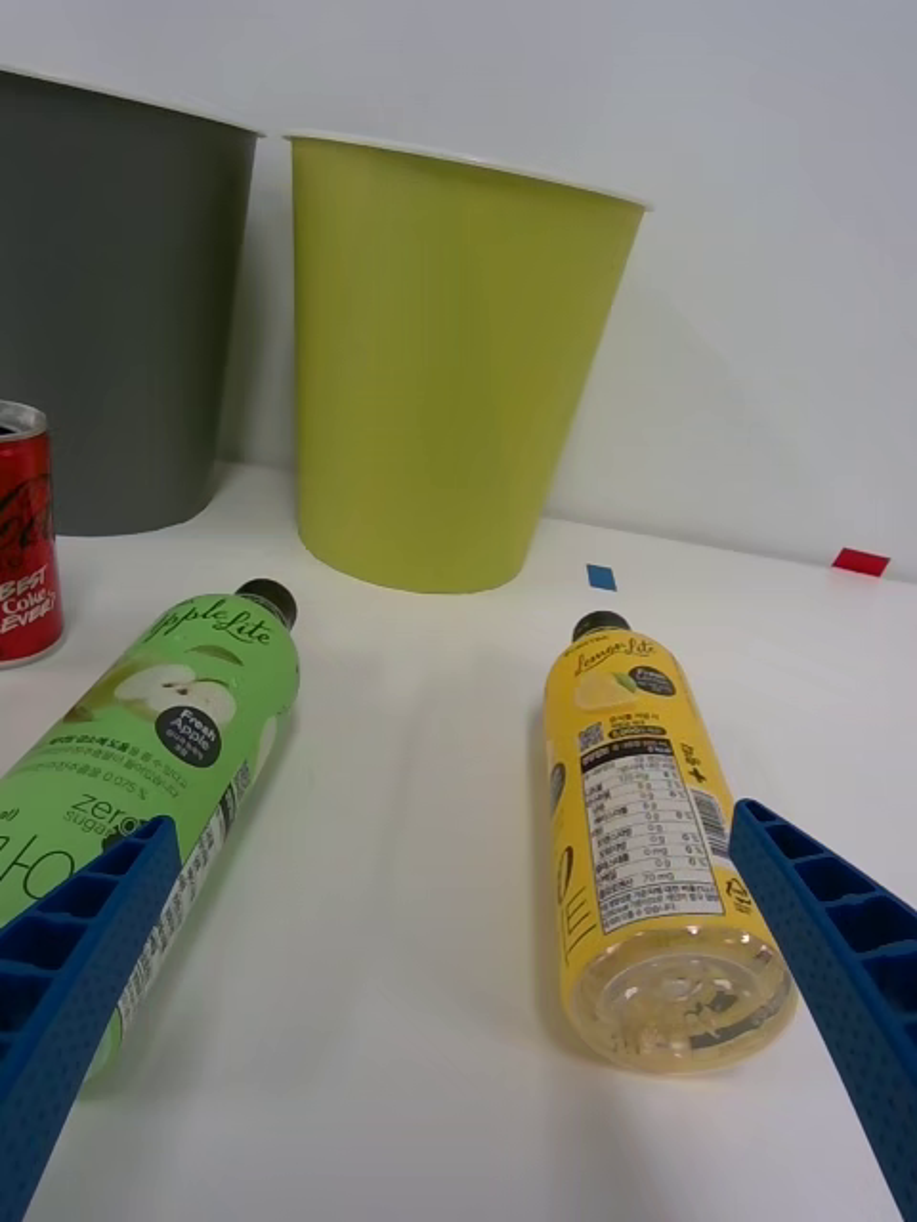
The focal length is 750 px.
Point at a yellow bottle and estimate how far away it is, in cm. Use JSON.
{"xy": [640, 841], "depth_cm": 21.5}
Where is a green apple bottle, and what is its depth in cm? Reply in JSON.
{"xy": [163, 766], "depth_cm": 20.8}
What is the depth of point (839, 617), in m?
0.538
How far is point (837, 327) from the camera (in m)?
0.534
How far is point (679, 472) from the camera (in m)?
0.596
